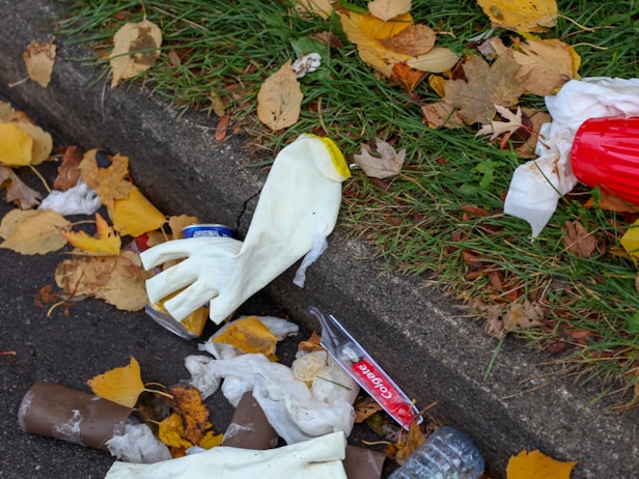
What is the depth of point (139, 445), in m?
2.205
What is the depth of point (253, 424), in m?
2.207
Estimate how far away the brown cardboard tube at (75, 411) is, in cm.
221.3
